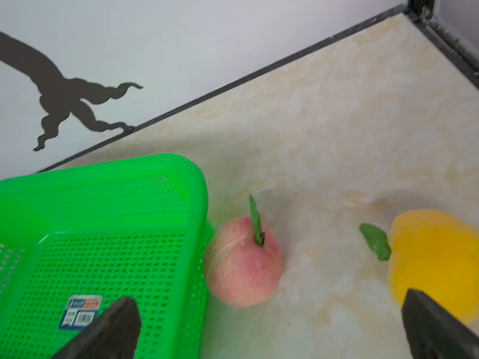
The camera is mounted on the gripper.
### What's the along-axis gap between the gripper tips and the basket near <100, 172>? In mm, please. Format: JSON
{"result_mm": 211}

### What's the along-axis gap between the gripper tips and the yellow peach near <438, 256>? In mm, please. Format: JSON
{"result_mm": 78}

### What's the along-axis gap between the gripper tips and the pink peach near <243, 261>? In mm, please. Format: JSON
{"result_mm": 109}

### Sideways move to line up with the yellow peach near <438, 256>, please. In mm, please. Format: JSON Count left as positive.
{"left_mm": -115}

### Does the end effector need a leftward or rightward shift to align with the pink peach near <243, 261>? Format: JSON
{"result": "left"}

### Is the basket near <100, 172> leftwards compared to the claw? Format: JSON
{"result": true}

